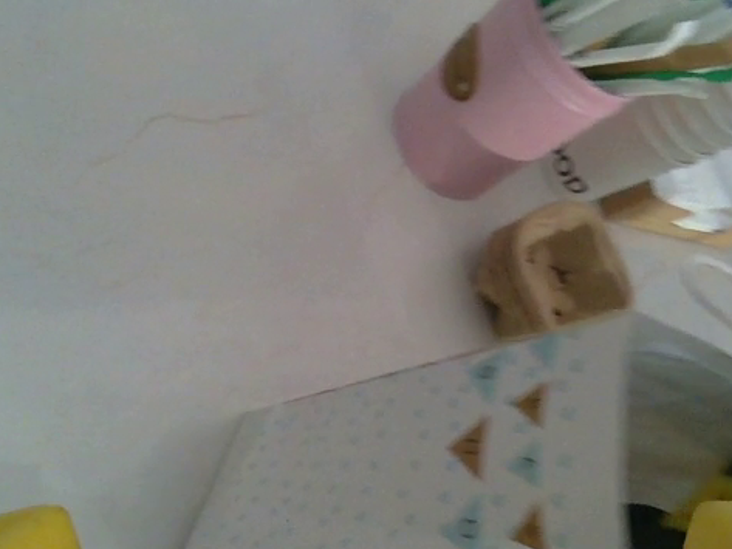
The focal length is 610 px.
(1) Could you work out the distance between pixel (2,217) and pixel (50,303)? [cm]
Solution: 5.3
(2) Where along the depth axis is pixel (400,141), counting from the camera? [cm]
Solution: 48.1
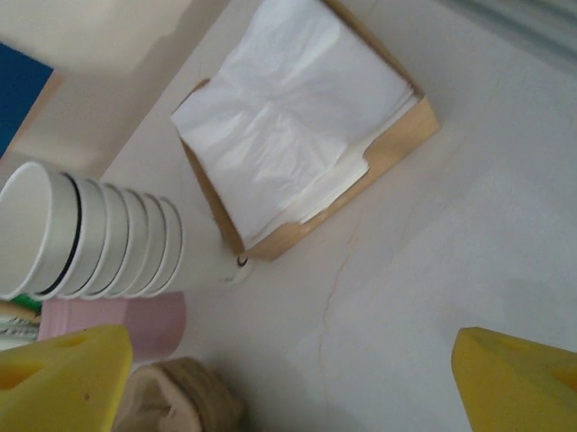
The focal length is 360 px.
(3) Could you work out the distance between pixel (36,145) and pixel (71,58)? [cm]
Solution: 14.4
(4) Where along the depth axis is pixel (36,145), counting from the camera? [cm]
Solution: 51.3
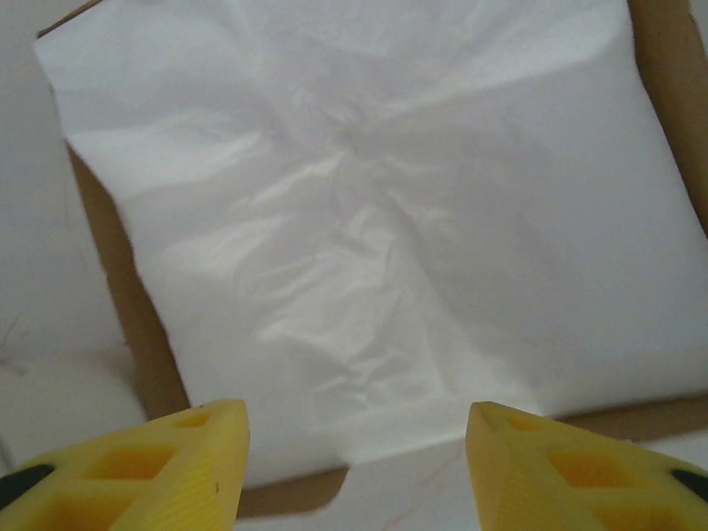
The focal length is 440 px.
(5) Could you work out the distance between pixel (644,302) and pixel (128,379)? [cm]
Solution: 18.9
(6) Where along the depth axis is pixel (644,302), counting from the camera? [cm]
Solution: 13.6
